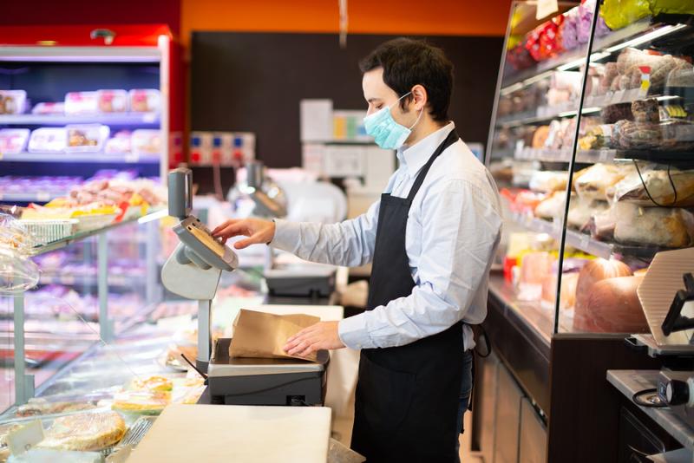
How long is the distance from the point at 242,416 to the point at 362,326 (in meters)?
0.39

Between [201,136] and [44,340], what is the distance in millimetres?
5021

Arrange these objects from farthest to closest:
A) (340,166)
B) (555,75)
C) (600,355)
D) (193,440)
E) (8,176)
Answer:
(340,166)
(8,176)
(555,75)
(600,355)
(193,440)

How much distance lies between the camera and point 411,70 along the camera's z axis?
2096mm

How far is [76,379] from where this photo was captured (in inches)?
90.5

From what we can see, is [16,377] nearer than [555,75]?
Yes

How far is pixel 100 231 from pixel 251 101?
4.41 meters

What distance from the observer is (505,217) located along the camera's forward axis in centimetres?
480

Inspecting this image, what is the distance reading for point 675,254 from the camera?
2.13 meters

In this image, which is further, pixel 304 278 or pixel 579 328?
pixel 304 278

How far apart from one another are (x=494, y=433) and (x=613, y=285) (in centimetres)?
138

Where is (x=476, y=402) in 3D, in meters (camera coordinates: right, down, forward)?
(0.73, 0.96, 4.09)

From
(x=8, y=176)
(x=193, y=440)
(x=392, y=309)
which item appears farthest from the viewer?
(x=8, y=176)

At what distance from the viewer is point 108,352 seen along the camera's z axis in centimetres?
238

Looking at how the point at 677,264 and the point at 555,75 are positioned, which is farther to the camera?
the point at 555,75

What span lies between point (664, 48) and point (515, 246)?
1.91m

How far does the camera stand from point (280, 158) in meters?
7.25

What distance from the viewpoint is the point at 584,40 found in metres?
3.17

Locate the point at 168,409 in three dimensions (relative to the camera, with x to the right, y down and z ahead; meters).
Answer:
(-0.45, 0.45, 1.86)

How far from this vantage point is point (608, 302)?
2547mm

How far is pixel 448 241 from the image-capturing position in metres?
1.93

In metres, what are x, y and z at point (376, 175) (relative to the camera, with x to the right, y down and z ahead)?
(0.30, -0.55, 7.24)

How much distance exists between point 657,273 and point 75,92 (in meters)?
5.42
